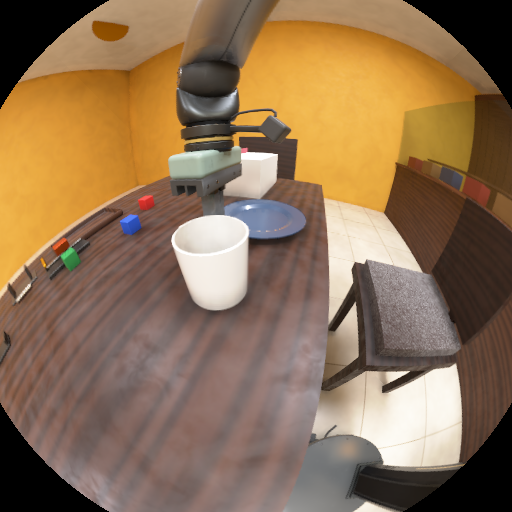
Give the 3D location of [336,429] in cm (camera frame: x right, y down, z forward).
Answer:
(38.3, 82.6, 49.2)

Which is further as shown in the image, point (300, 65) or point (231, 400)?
point (300, 65)

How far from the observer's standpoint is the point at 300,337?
195 mm

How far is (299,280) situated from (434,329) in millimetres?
598

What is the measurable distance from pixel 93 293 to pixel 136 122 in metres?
5.06

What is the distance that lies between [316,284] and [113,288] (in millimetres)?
346

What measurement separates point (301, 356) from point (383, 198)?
342.5cm

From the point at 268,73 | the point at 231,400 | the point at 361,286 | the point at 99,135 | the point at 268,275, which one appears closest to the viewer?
the point at 231,400

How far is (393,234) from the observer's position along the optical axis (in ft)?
6.57

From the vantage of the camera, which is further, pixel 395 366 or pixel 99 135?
pixel 99 135

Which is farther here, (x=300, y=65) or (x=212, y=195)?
(x=300, y=65)

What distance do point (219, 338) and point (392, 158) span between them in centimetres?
344.3

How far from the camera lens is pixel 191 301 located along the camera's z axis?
234mm

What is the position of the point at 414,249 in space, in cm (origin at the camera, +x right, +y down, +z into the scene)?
(197.8, -8.1, 159.7)

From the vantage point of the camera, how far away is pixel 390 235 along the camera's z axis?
197.0 cm

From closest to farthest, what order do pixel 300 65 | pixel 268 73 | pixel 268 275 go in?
pixel 268 275
pixel 300 65
pixel 268 73

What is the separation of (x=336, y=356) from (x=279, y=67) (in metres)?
3.74

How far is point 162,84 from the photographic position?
2158 millimetres

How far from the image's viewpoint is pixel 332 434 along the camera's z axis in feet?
1.55

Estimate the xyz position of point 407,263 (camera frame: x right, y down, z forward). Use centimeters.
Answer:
(170.4, 8.4, 149.0)

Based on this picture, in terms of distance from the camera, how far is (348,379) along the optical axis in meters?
0.52

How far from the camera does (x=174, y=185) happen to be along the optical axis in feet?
0.57

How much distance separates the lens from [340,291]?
121.9 centimetres
